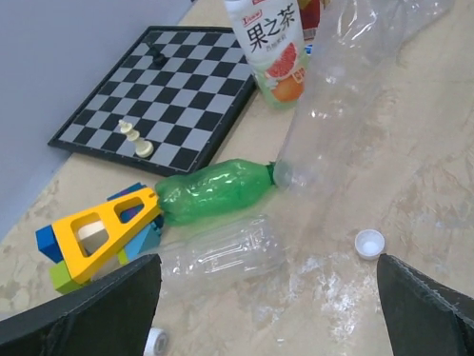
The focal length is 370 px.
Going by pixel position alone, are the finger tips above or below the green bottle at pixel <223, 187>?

Below.

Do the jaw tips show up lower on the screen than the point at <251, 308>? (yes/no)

No.

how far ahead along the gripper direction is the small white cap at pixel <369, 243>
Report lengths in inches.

6.0

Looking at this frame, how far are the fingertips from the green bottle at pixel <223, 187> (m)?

0.296

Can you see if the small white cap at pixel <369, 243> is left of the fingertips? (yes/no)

No.

